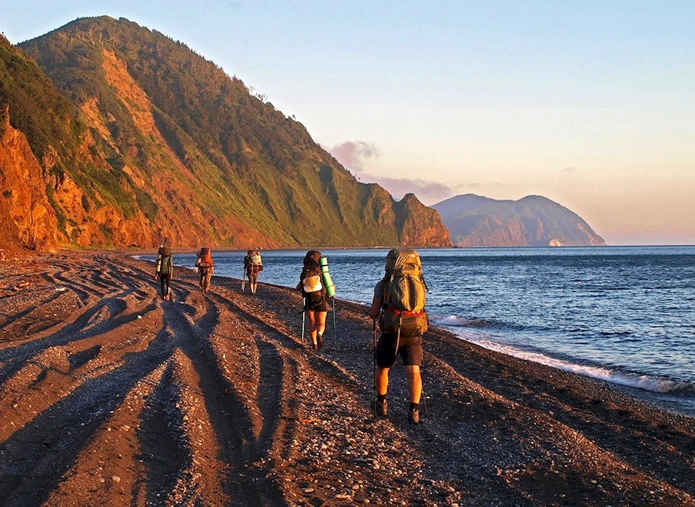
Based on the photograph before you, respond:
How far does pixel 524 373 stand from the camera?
12.9 metres

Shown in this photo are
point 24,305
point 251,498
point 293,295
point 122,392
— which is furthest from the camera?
point 293,295

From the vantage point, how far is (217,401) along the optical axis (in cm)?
826

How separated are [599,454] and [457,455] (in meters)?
1.79

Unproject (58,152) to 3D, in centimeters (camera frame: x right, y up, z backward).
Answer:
(-3645, 1271, -7569)

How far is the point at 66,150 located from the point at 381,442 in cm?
8263

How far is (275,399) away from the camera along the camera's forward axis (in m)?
8.55

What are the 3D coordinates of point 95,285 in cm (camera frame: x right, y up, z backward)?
(-1113, -141, -2647)

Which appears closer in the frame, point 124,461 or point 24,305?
point 124,461

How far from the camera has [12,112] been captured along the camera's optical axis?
63.6 metres

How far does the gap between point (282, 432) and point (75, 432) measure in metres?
2.23

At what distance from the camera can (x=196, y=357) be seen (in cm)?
1134

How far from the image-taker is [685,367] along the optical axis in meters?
14.9

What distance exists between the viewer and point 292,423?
7359 millimetres

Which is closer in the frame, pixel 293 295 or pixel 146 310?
pixel 146 310

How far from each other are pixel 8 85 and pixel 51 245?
21716mm

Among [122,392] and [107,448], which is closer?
[107,448]

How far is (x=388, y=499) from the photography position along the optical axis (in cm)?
536

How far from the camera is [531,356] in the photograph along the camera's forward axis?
16.4 m

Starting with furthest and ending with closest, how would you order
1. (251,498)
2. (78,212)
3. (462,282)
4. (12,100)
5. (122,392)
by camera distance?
(78,212), (12,100), (462,282), (122,392), (251,498)

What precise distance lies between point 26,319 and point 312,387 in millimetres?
9439

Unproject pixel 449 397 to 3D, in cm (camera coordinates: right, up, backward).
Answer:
(165, -232, -970)

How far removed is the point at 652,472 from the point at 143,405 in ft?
20.2
